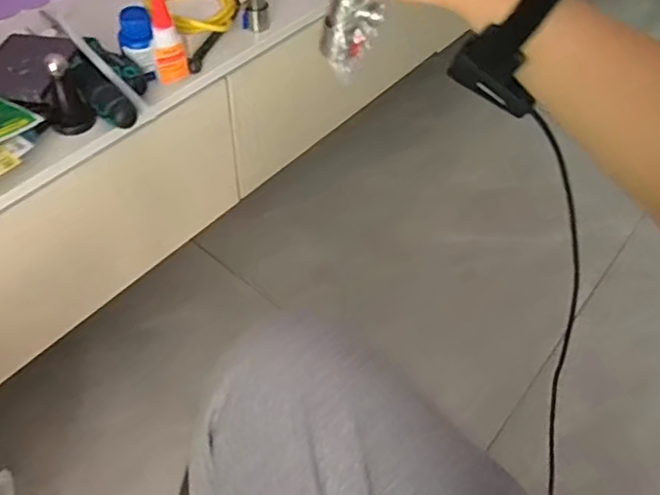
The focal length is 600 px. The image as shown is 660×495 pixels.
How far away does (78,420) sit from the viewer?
2.993 ft

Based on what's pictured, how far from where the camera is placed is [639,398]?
2.831 feet

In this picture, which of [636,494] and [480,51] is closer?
[480,51]

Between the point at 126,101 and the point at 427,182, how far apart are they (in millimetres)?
653

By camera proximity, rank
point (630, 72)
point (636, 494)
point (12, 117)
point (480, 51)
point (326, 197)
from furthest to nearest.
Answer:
point (326, 197)
point (636, 494)
point (12, 117)
point (480, 51)
point (630, 72)

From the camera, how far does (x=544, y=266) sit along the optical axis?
3.211 feet

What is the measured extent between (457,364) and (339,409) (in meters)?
0.547

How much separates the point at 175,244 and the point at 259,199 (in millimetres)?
311

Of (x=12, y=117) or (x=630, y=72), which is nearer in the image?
(x=630, y=72)

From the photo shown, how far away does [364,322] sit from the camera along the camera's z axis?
1008 millimetres

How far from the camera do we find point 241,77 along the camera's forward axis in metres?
0.710

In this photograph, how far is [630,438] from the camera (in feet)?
2.815

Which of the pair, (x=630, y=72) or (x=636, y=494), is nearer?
(x=630, y=72)

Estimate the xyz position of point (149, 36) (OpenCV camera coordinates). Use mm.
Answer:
(-182, -213, 611)

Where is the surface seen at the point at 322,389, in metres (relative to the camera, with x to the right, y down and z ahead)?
(-0.006, 0.107, 0.460)

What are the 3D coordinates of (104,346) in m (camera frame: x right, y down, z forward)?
(-0.350, 0.153, 0.956)

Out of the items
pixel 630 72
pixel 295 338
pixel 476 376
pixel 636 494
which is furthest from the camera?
pixel 476 376

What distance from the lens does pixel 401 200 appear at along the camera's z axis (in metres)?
1.144

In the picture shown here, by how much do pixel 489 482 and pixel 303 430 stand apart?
5.98 inches

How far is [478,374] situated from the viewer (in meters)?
0.950

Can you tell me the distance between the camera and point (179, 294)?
1.021 m

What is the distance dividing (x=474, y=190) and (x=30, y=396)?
2.594 ft

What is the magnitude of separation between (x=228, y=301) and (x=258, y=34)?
474mm
